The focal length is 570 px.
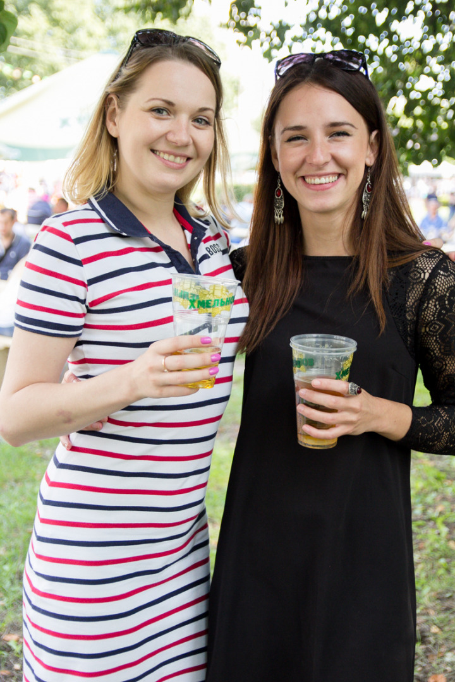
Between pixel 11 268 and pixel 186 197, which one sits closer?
pixel 186 197

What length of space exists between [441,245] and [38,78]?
32.1 m

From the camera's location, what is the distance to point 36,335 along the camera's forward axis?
1523mm

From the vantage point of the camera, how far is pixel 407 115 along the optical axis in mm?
3141

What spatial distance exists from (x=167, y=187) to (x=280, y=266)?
532mm

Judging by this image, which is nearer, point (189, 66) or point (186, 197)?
point (189, 66)

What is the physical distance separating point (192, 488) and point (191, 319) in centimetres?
63

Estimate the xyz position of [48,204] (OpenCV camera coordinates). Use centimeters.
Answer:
(-425, -324, 1366)

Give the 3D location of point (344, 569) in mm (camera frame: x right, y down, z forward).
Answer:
(365, 713, 1786)

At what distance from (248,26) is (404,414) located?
87.3 inches

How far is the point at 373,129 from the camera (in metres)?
2.07

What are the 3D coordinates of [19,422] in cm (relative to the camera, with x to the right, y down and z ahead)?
(-56, 22, 155)

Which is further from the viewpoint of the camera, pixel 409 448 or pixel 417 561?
pixel 417 561

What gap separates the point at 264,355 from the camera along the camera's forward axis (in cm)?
194

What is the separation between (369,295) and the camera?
1.89 m

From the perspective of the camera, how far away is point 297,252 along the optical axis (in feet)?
7.09

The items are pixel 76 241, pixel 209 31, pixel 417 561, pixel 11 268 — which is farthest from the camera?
pixel 209 31

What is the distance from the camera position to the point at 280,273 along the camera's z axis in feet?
6.86

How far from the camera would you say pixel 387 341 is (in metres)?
1.83

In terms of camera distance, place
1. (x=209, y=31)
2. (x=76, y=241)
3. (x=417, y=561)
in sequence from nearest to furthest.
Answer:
(x=76, y=241)
(x=417, y=561)
(x=209, y=31)

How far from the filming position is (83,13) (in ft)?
95.8

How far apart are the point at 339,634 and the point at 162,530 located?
0.63m

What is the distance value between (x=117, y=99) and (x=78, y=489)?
1.22 m
